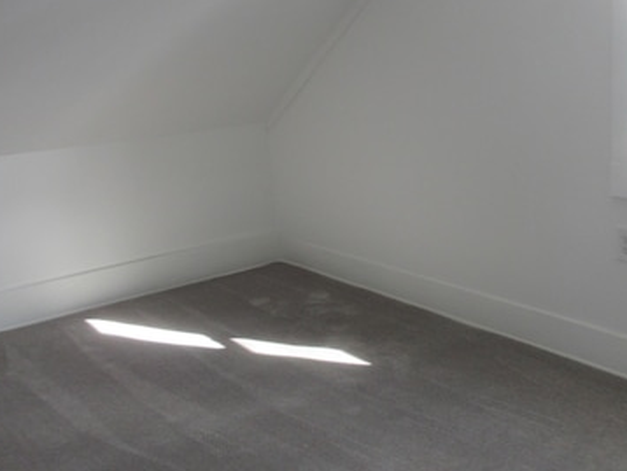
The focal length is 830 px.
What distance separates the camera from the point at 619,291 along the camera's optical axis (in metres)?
2.99

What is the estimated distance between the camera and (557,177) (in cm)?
313

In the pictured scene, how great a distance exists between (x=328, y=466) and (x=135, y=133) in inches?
87.2

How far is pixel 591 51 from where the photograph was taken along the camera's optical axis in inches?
114

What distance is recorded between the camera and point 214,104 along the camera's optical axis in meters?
4.25

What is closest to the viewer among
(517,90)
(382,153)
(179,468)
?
(179,468)

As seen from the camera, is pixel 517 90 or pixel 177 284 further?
pixel 177 284

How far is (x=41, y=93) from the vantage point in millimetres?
3487

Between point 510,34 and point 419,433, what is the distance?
60.9 inches

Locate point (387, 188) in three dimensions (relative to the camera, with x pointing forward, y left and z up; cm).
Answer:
(397, -36, 23)

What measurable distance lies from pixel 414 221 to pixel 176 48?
133 centimetres

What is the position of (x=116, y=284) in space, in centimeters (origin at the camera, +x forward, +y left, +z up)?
(425, 99, -24)

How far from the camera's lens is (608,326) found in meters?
3.06

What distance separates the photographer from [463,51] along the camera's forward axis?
3393 mm

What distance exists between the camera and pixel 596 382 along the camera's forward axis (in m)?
2.98

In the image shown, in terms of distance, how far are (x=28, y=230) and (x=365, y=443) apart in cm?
210

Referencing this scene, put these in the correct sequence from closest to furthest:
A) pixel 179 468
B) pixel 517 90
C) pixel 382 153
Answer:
pixel 179 468, pixel 517 90, pixel 382 153

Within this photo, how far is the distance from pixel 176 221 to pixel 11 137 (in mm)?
1012

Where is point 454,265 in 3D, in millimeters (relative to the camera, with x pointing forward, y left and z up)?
(3682, -626, -130)

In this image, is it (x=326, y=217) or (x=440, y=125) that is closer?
(x=440, y=125)

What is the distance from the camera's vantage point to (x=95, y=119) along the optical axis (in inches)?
153

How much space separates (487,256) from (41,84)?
1988mm

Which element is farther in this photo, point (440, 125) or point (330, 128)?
point (330, 128)
